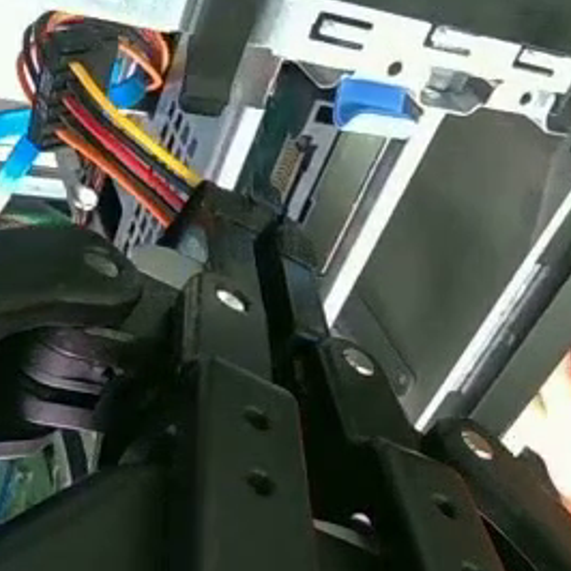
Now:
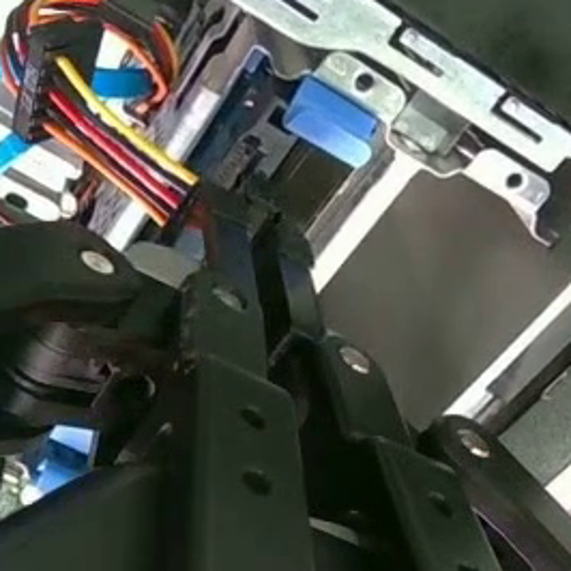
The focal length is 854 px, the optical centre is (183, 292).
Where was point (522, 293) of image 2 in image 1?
[537, 169]
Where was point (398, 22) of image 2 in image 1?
[429, 27]
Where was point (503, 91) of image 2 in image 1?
[519, 47]
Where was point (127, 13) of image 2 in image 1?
[205, 100]
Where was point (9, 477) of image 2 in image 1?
hidden
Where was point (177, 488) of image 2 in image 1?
on the gripper
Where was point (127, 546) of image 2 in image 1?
on the gripper
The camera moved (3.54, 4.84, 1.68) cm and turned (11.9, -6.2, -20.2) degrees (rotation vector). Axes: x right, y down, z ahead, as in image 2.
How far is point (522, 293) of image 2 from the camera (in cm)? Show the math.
In image 1: (537, 169)
Lens distortion: small
Corrected for the turn = (537, 169) rotated by (-11.9, 6.2, 20.2) degrees = (643, 497)
Shift in y = 497 - 293 = 204 px
Pixels from centre = 497 - 292 = 205 px
Depth = (focal length * move down - pixels from centre * move ahead) / shift = (854 * 4.84 - 205 * 1.68) / 204 = (4133.36 - 344.4) / 204 = 3788.96 / 204 = 18.6 cm
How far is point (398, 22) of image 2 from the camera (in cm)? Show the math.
In image 1: (429, 27)
Lens distortion: small
Corrected for the turn = (429, 27) rotated by (-11.9, 6.2, 20.2) degrees = (569, 319)
Shift in y = 319 - 22 = 297 px
Pixels from centre = 319 - 292 = 27 px
Depth = (focal length * move down - pixels from centre * move ahead) / shift = (854 * 4.84 - 27 * 1.68) / 297 = (4133.36 - 45.36) / 297 = 4088 / 297 = 13.8 cm
